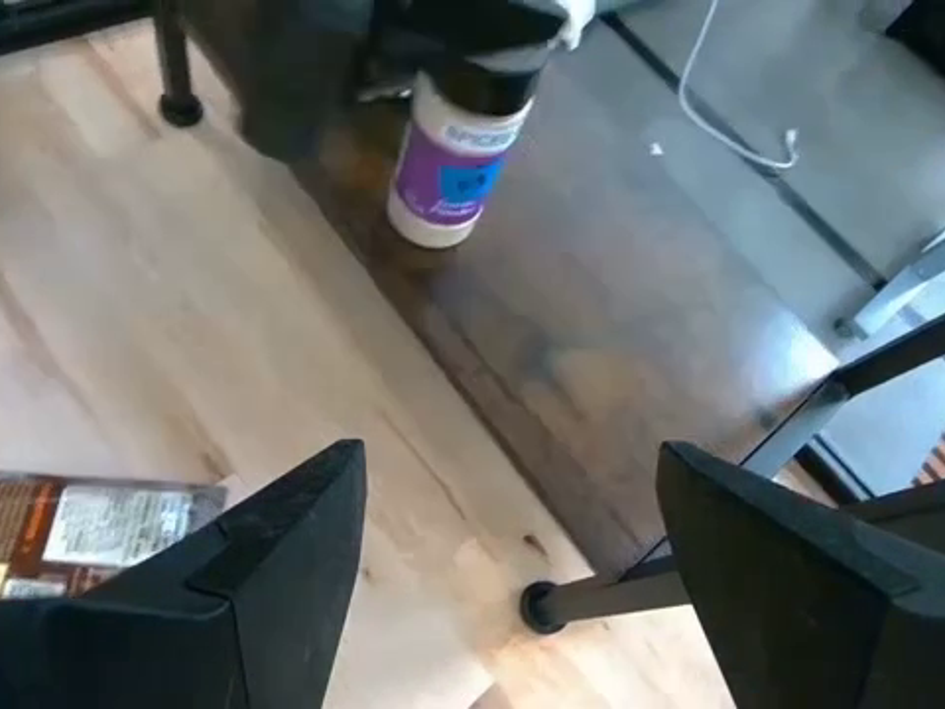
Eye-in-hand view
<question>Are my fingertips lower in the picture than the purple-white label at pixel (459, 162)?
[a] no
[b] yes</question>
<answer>b</answer>
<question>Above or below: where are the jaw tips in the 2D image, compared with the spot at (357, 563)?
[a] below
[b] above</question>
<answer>b</answer>
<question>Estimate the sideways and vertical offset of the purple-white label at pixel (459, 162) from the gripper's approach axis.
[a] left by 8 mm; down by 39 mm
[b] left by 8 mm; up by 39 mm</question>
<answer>b</answer>
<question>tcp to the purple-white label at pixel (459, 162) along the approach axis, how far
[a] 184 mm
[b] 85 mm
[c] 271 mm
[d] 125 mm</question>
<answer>a</answer>
